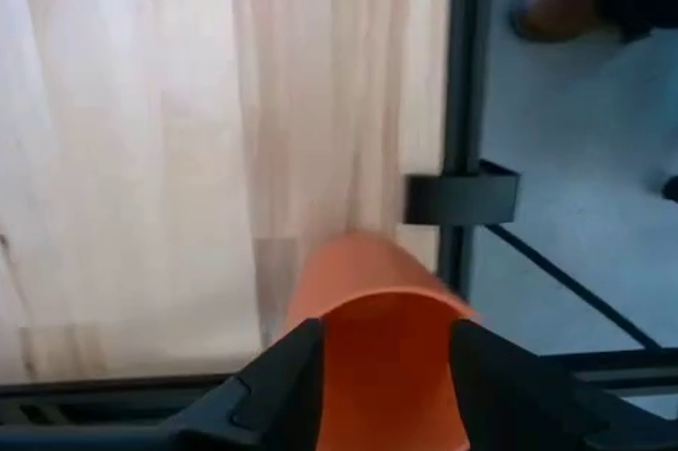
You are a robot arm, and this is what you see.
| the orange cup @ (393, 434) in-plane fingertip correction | Right 1 cm, down 7 cm |
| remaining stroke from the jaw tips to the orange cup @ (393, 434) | 5 cm |
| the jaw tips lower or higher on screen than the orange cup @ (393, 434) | Higher |
